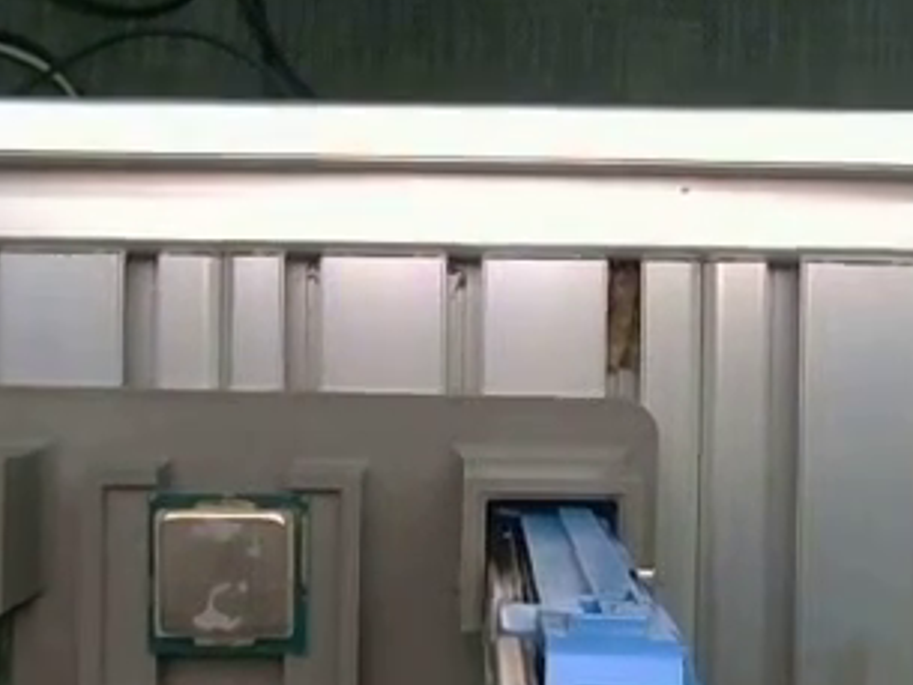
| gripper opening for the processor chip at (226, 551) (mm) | 35 |
